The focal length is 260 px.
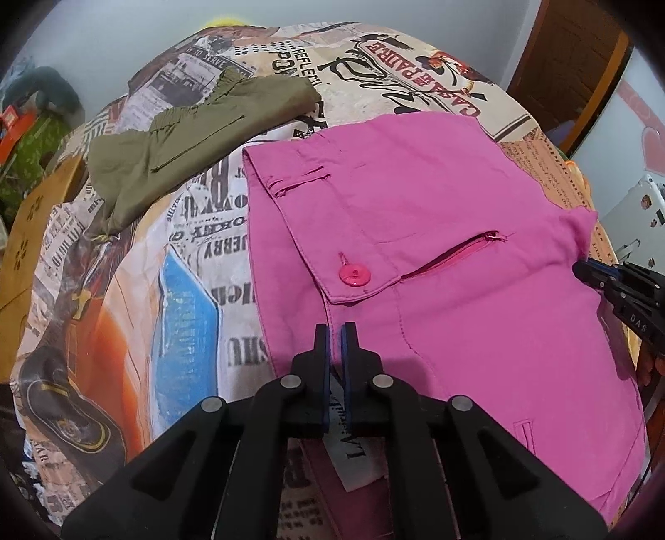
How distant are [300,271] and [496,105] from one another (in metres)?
0.427

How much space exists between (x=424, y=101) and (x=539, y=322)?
11.71 inches

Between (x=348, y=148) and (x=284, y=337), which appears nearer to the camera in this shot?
(x=284, y=337)

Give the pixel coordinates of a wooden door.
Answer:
[570,71]

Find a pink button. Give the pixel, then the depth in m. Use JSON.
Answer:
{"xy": [353, 276], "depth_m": 0.134}

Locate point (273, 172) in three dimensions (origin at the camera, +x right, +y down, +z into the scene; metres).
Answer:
(-0.048, -0.075, 0.189)

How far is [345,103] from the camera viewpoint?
26.1cm

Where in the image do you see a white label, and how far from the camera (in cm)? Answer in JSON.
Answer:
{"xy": [353, 457], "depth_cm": 8.2}

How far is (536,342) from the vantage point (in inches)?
4.76

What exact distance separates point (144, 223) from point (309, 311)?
20.2cm

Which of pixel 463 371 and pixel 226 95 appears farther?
pixel 226 95

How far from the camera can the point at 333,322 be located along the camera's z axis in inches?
4.77

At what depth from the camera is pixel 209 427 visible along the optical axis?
2.16 inches

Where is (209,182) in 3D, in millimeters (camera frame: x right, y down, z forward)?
(-106, -73, 193)

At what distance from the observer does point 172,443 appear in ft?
0.156

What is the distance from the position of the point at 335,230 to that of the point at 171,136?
269 millimetres

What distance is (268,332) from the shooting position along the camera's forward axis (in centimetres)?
11.4

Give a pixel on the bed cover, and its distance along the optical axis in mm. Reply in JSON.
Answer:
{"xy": [175, 291], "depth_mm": 138}

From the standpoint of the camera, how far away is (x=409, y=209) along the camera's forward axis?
0.576ft

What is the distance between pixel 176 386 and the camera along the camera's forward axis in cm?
10.5

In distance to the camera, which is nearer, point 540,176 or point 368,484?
point 368,484
